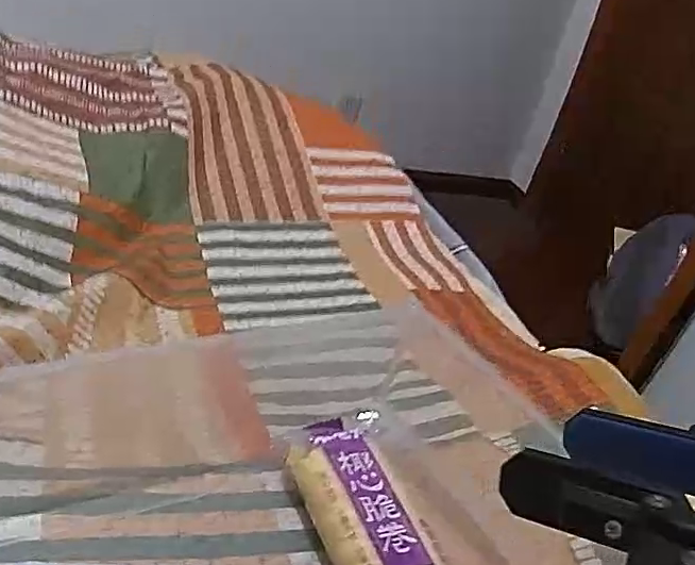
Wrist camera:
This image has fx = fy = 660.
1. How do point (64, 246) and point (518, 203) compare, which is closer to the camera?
point (64, 246)
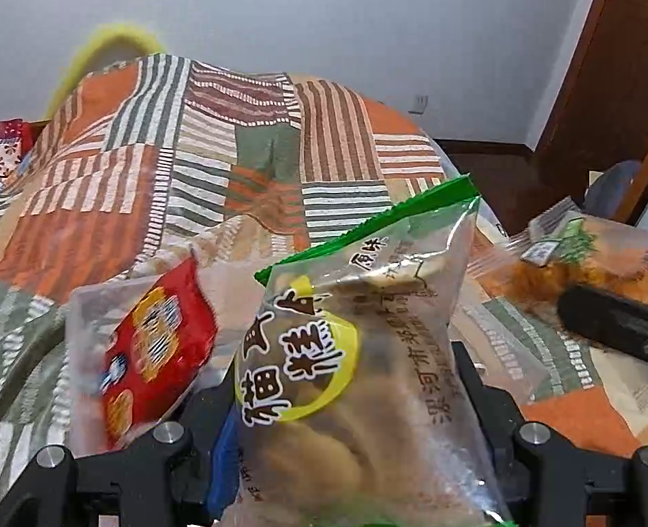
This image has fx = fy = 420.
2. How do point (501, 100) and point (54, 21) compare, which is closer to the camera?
point (54, 21)
